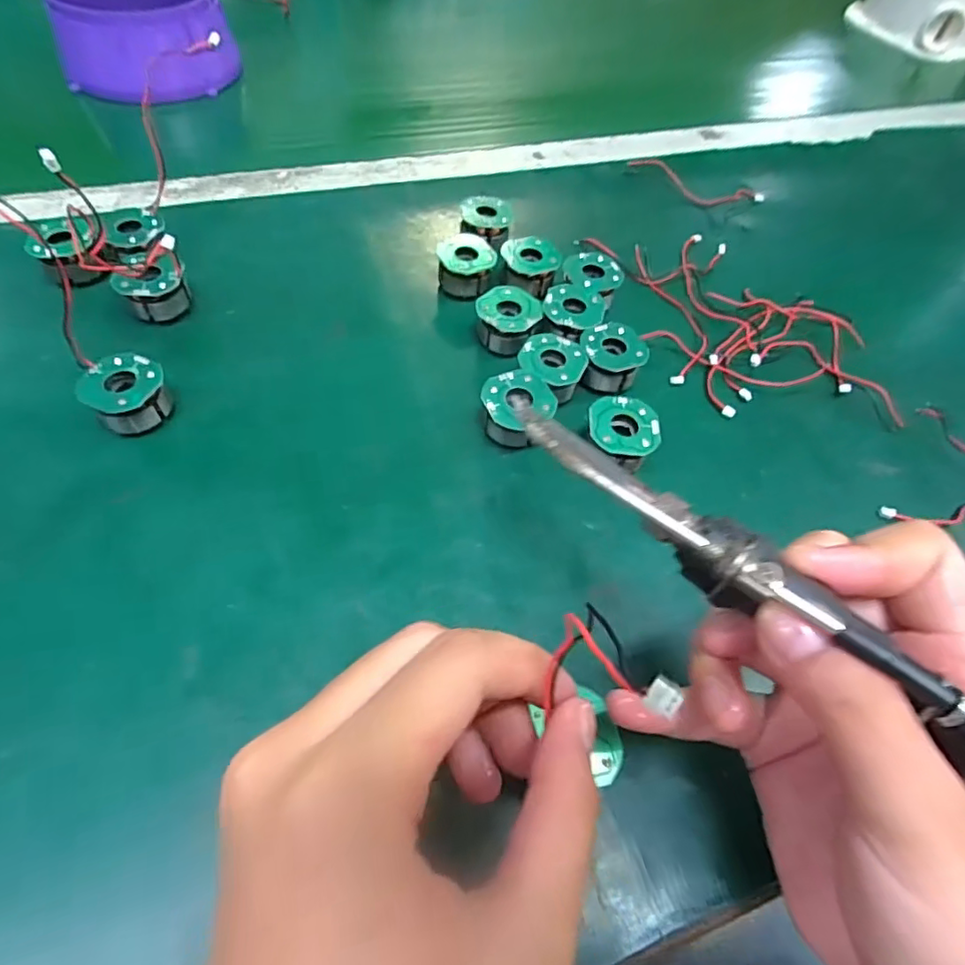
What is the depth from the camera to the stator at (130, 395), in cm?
24.6
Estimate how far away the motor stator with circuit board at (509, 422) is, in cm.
25.2
